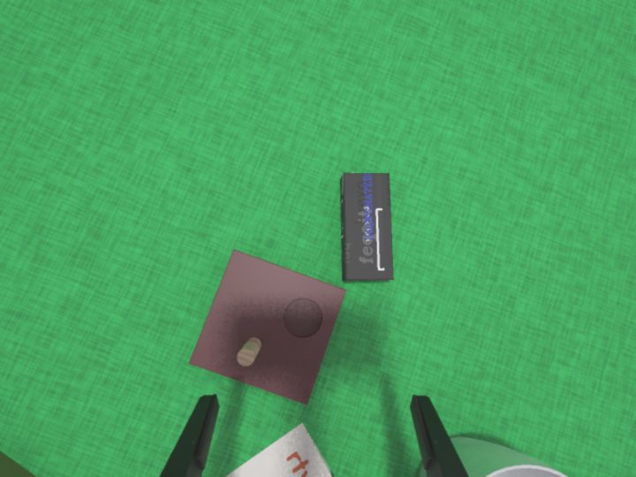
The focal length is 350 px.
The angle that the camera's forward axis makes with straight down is 8 deg.
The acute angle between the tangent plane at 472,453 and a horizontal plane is 79 deg.
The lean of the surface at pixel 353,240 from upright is 90 deg.
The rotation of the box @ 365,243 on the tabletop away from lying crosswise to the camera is 89 deg.
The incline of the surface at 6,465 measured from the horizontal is 90 deg.
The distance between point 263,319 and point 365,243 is 0.07 metres.
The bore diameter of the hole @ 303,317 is 0.02 metres.
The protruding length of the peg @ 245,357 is 0.03 metres.
